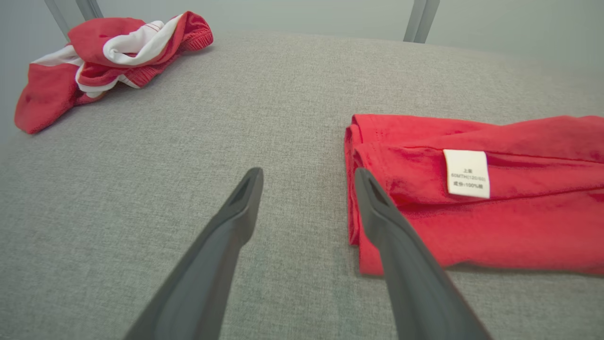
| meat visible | false |
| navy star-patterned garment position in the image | not in frame |
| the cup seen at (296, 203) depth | not found |
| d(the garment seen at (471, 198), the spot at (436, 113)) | 11 cm |
